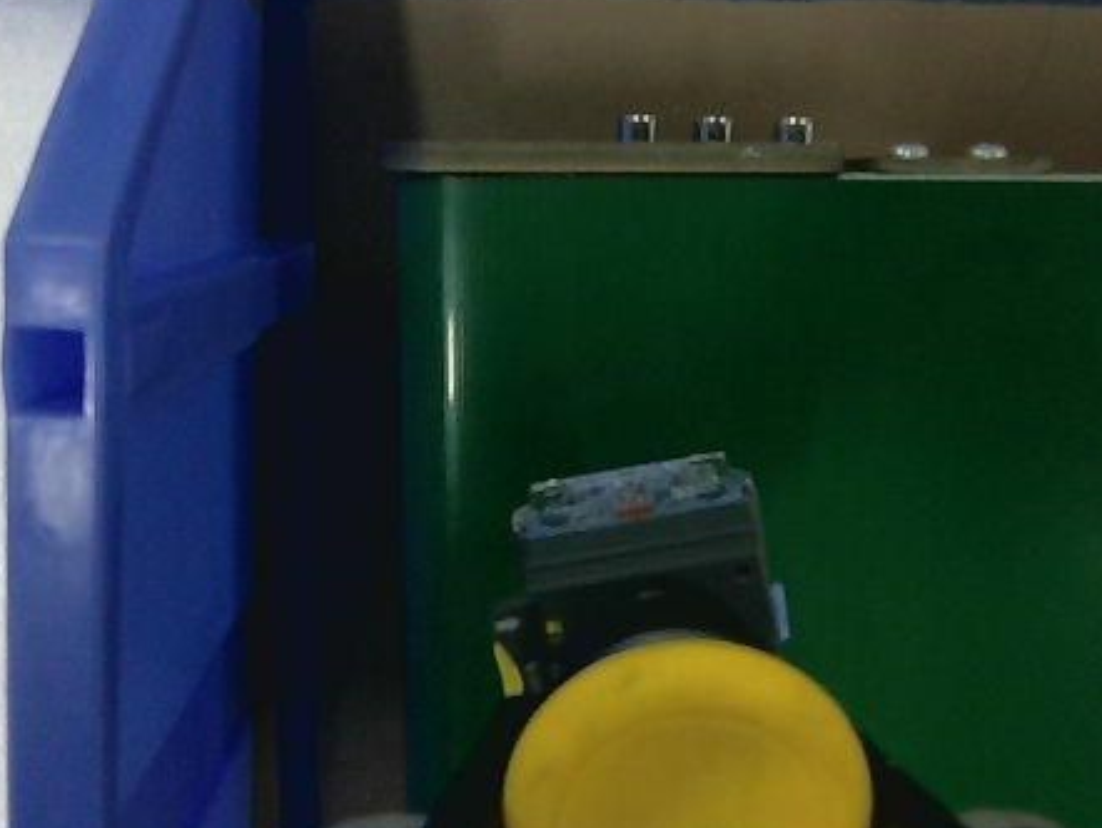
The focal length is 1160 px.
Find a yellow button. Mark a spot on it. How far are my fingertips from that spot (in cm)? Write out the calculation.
Where the fingertips would meet: at (662, 761), depth ≈ 16.0 cm
Yellow button: at (691, 784), depth ≈ 11.5 cm
Ahead = object depth − fingertip depth = 11.5 − 16.0 = -4.5 cm
Right of the fingertips ≈ -0.1 cm
Down from the fingertips ≈ -1.4 cm
Straight-line distance = √(ahead² + right² + down²) = √((-4.5)² + (-0.1)² + (-1.4)²) = 4.7 cm
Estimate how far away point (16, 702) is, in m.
0.142
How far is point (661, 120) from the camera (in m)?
0.270
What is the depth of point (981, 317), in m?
0.209
